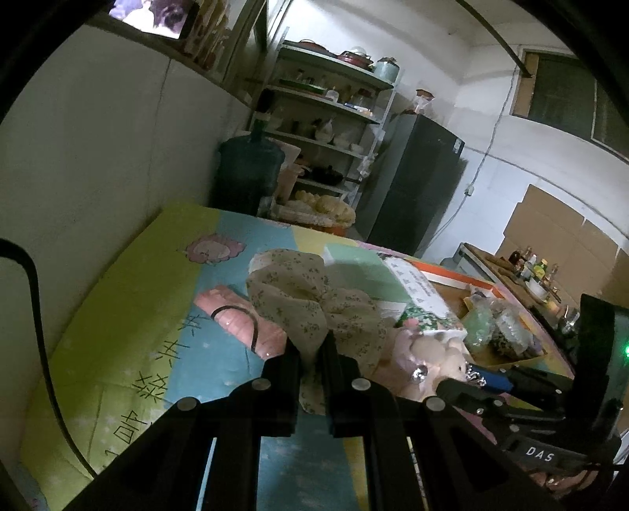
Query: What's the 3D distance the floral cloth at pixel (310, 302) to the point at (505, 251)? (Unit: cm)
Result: ~194.1 centimeters.
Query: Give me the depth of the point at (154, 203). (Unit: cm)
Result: ~34.1 centimeters.
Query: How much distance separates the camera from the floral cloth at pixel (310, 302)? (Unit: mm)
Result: ~108 millimeters.
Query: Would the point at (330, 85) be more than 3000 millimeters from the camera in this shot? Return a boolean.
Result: False
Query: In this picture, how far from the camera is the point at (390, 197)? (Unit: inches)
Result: ~74.0 inches.
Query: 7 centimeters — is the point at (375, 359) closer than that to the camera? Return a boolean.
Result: False
